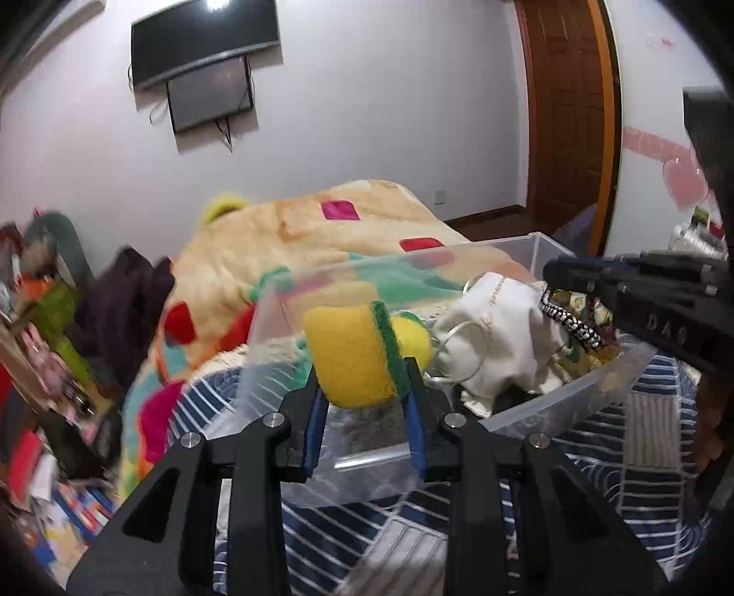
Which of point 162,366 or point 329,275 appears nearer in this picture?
point 329,275

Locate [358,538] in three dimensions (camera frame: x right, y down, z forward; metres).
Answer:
(-0.004, 0.130, 0.111)

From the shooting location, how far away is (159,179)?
3.251 ft

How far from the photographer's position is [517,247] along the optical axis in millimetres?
233

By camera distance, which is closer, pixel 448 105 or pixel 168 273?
pixel 168 273

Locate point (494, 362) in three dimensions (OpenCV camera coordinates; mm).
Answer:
(69, 36, 139)

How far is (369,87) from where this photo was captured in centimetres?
117.7

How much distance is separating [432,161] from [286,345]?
166.6cm

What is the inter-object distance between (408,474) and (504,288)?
108 mm

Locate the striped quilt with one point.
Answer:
[642,440]

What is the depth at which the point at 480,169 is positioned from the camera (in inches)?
67.97

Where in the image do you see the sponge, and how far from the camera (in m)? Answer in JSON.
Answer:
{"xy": [349, 353], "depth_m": 0.101}

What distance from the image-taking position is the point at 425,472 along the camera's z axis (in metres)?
0.066

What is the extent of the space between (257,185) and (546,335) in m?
1.399

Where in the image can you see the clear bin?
[610,376]

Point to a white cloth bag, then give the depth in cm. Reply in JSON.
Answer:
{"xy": [500, 339], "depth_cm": 13.6}

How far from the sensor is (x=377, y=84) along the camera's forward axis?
1.182 metres

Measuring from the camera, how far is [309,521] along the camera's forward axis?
0.119 meters

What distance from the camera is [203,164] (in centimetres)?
106.7

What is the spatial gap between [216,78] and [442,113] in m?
1.264
